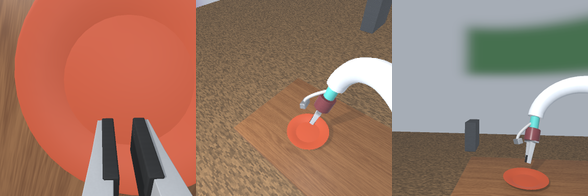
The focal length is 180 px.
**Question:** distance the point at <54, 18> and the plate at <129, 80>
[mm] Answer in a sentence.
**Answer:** It's about 83 mm.

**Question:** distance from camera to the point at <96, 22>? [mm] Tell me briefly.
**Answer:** Roughly 155 mm from the viewpoint.

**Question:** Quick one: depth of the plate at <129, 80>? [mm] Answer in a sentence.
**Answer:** That's 158 mm.

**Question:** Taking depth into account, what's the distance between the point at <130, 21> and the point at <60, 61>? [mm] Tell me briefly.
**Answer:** Around 72 mm, point to point.

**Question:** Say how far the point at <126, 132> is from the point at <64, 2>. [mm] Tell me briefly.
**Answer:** Around 125 mm, point to point.

